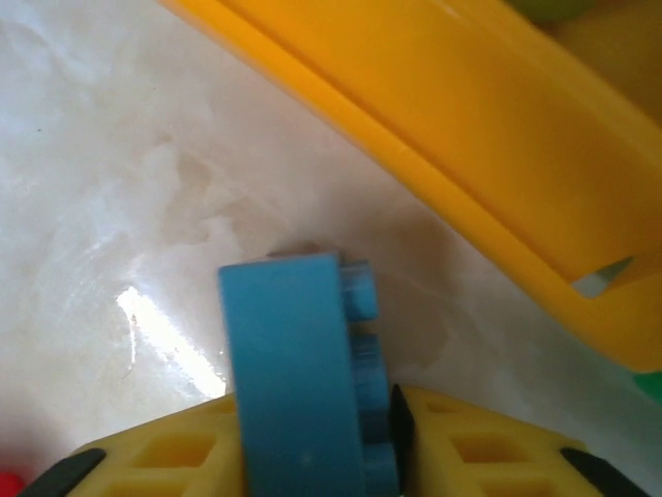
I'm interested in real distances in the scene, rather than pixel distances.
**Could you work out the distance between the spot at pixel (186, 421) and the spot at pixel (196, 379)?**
2.8 cm

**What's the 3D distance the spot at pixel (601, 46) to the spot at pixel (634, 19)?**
0.8 cm

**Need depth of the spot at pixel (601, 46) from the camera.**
8.3 cm

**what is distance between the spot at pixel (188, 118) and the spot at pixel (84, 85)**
2.8 cm

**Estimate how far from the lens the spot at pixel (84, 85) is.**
9.8 cm

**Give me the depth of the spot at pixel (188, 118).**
9.6 cm

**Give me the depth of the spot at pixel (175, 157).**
9.7 cm

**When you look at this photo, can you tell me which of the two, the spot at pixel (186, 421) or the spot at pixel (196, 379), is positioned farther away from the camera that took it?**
the spot at pixel (196, 379)

